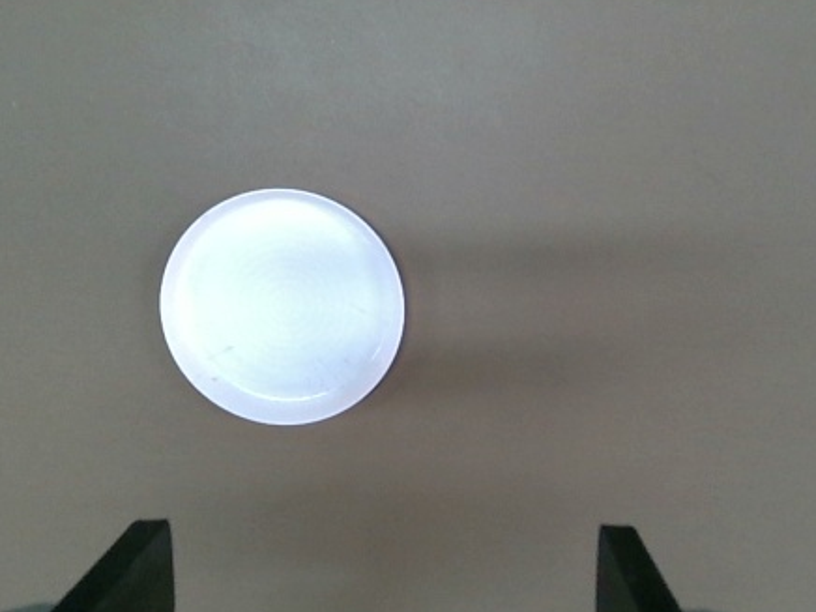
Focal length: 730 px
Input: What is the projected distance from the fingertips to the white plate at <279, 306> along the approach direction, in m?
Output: About 0.40 m.
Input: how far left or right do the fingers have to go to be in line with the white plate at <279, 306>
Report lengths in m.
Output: 0.11 m to the left.
